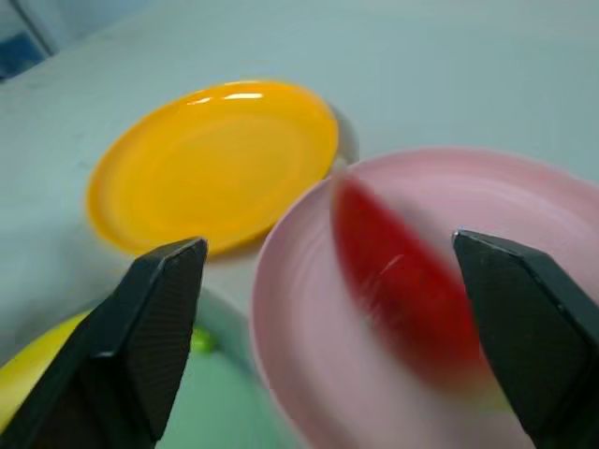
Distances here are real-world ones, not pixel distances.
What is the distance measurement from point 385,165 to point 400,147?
0.04 m

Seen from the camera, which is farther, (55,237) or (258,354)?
(55,237)

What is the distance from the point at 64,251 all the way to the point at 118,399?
27.9 cm

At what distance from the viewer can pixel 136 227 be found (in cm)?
27.5

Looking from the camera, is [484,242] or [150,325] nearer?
[150,325]

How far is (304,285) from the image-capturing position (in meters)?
0.20

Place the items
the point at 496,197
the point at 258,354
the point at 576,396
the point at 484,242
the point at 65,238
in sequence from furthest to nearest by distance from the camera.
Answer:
the point at 65,238, the point at 496,197, the point at 258,354, the point at 484,242, the point at 576,396

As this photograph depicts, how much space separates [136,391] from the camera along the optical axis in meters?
0.06

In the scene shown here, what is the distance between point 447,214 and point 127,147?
0.28 meters

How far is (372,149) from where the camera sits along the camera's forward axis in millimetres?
284

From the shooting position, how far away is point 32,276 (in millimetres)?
281

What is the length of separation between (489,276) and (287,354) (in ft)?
0.38

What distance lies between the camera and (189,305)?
0.09 metres

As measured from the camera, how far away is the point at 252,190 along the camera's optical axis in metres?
0.28

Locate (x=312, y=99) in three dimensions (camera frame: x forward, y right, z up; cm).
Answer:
(31.7, 1.5, 10.7)

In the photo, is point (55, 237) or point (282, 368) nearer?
point (282, 368)

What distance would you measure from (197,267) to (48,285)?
24.0cm

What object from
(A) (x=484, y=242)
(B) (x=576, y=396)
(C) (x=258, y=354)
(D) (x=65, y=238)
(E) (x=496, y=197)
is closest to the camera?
(B) (x=576, y=396)

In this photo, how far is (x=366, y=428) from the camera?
0.15m

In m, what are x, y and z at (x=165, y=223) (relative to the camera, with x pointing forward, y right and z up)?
(0.279, -0.098, 0.001)

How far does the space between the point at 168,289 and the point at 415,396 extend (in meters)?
0.13

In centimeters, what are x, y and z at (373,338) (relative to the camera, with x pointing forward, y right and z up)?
(18.1, 3.9, -5.6)

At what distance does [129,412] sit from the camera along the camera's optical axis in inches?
2.51
